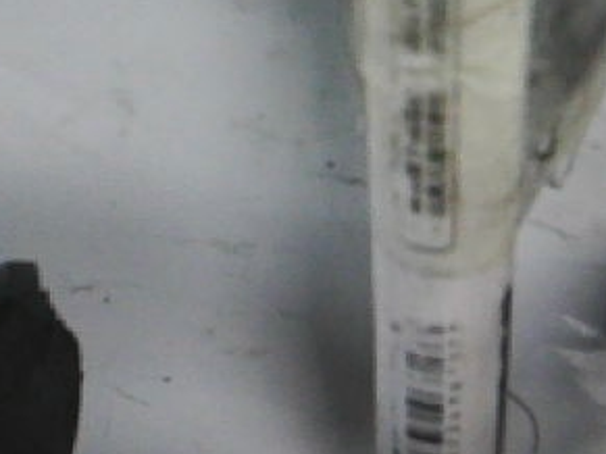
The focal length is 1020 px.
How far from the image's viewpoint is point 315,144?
0.425ft

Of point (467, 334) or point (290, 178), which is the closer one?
point (467, 334)

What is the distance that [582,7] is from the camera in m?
0.102

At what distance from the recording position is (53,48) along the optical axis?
0.129m

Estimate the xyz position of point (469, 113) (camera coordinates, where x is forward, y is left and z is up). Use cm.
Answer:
(8.2, -1.4, 0.9)

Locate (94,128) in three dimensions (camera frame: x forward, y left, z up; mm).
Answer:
(134, 27, 13)

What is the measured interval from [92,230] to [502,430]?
0.061 metres

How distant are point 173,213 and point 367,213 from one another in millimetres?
26

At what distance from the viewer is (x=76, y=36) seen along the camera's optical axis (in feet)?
0.418

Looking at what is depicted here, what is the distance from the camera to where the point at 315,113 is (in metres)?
0.127

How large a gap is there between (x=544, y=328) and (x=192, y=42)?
0.060m

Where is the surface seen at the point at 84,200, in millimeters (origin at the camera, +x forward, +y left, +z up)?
(140, 29, 4)

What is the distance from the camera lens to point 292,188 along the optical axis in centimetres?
13.4

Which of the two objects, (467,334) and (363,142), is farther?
(363,142)

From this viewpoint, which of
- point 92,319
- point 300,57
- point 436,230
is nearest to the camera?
point 436,230

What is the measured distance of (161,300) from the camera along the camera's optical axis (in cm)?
14.7

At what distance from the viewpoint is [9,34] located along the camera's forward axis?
129 millimetres

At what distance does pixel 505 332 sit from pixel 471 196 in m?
0.022

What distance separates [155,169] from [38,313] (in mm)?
33

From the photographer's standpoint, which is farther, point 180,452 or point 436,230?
point 180,452

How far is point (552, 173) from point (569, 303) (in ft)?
0.076

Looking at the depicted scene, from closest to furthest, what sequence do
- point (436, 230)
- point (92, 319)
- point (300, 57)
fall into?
point (436, 230), point (300, 57), point (92, 319)

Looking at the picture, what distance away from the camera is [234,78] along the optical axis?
12.7 cm
